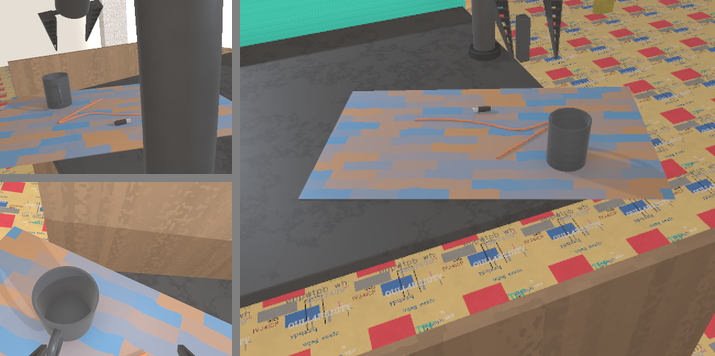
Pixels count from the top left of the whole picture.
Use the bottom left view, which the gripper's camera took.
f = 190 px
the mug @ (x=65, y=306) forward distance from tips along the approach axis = 0.187 metres
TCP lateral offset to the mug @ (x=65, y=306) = 0.079 metres to the left
